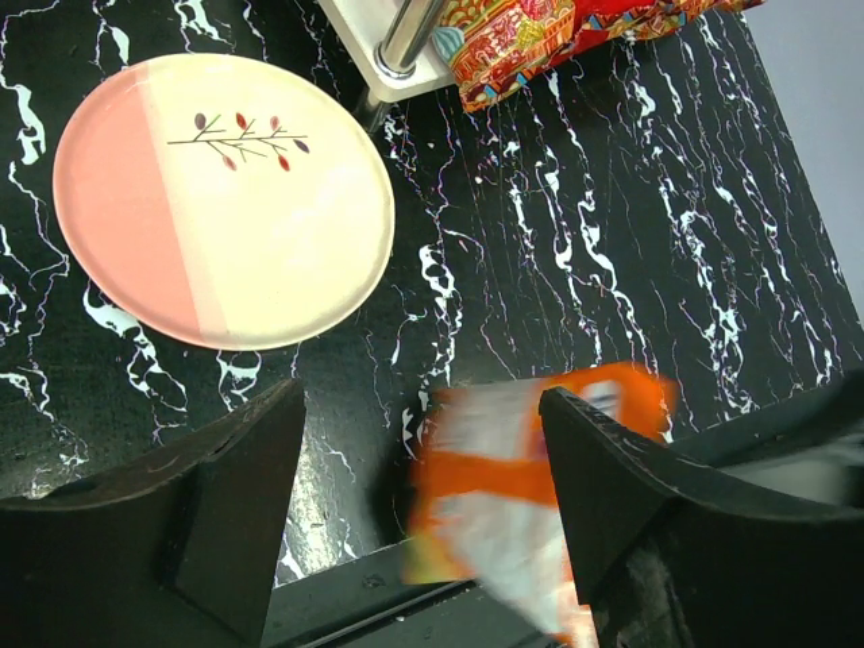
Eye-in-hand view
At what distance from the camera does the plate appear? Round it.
Roughly 34cm.

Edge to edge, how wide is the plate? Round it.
I'd say 21cm.

